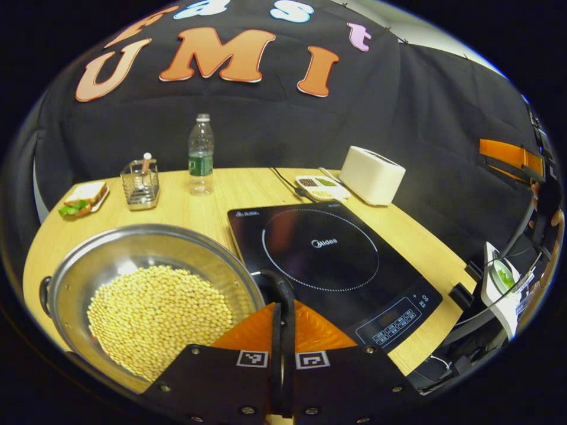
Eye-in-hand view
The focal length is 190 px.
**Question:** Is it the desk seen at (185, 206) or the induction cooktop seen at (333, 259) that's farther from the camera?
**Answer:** the desk

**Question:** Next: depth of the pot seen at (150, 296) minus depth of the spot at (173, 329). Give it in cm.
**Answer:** 2.5 centimeters

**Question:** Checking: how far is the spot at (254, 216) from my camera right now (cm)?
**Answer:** 31.6 centimeters

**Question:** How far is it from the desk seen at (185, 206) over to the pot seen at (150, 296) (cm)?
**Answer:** 27.0 centimeters

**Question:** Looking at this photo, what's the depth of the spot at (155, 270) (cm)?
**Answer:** 20.0 centimeters

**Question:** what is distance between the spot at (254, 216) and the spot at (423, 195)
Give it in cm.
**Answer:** 100.1 centimeters

